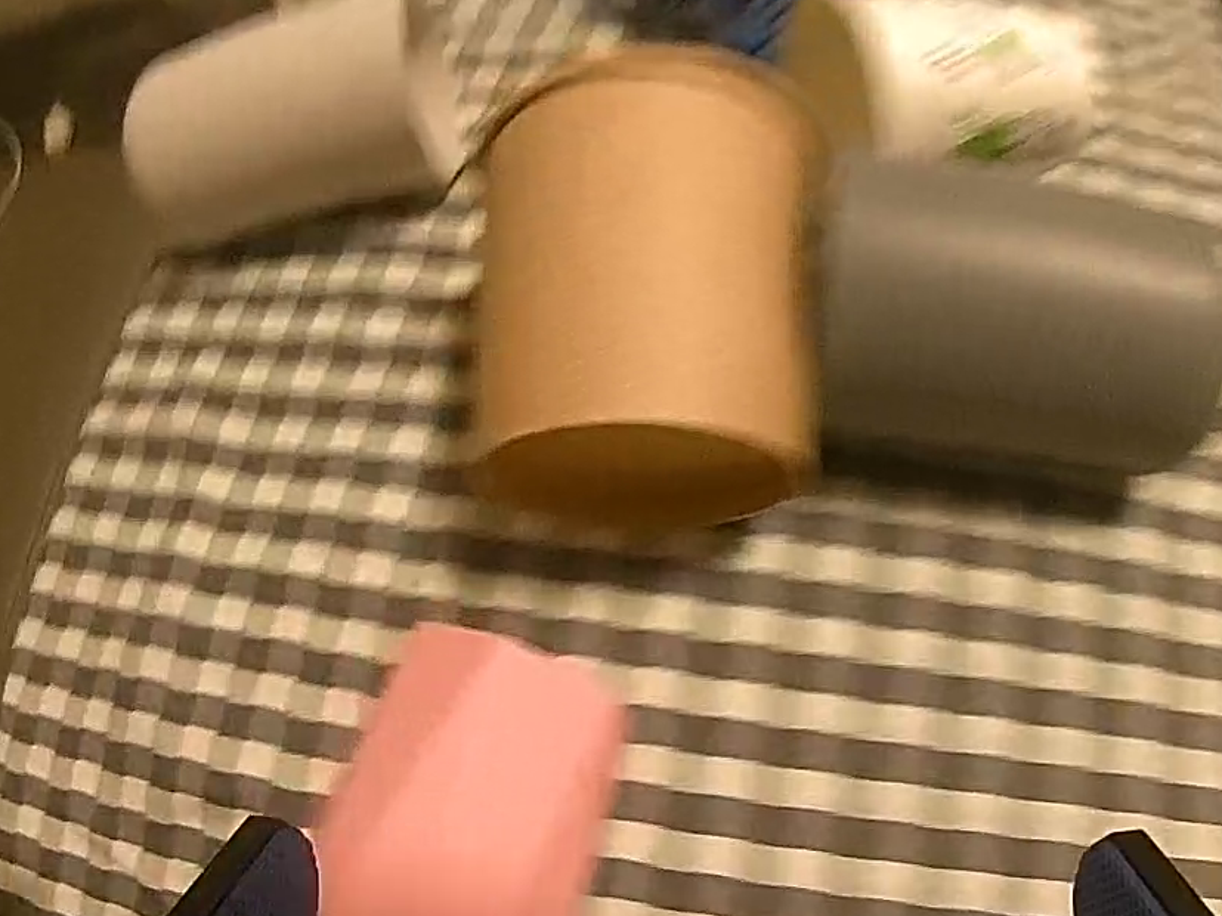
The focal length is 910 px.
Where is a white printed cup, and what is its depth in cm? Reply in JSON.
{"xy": [953, 77], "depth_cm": 20.8}
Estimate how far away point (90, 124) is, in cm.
59.2
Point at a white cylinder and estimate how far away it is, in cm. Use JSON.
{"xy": [274, 121], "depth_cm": 22.3}
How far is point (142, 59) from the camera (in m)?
0.53
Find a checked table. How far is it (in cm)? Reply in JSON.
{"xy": [924, 757], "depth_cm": 20.9}
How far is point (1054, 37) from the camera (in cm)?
21.9
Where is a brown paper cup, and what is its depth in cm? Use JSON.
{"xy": [658, 313], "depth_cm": 17.0}
